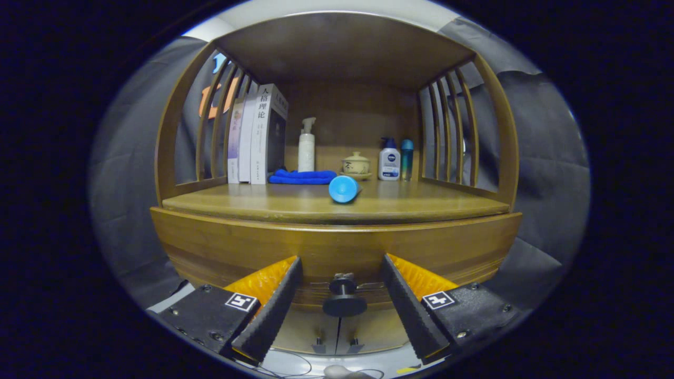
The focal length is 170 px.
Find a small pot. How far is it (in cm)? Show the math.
Location: (354, 163)
Endpoints: (342, 162), (369, 162)
Apparent size = 369 - 342 = 27 px
Real size: about 6.8 cm
Depth = focal length * real size / apparent size = 170 * 6.8 / 27 = 42.8 cm
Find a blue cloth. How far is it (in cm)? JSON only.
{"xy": [312, 177], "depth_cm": 34.3}
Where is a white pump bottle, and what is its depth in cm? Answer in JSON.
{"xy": [307, 141], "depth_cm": 41.6}
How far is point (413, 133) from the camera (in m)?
0.470
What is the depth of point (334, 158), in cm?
47.5
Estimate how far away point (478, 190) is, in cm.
24.3
